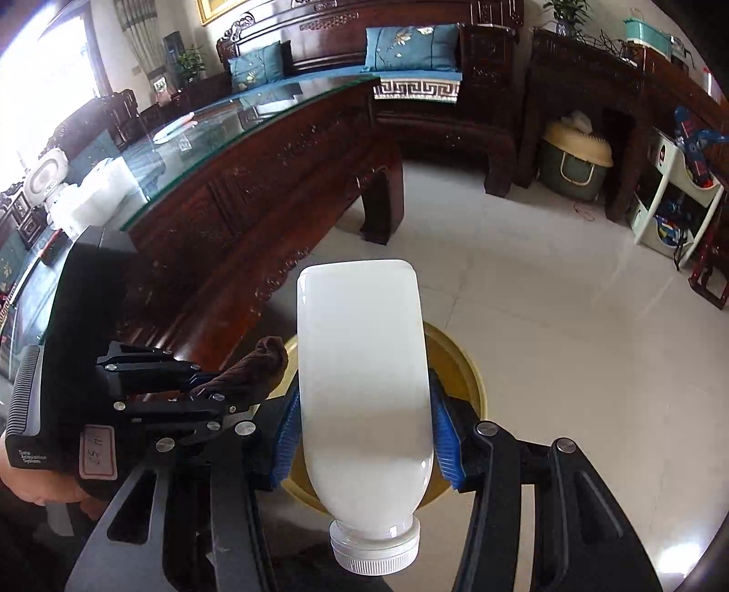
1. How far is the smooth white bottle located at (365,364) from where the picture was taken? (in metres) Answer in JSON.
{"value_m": 0.094}
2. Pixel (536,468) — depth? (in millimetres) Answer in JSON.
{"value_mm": 59}
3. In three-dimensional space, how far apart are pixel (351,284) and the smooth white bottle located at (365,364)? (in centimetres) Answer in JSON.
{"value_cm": 3.0}
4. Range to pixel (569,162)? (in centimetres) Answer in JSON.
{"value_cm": 77.6}
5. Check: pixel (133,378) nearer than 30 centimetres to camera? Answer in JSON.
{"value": true}
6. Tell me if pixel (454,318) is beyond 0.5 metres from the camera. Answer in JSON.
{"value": true}
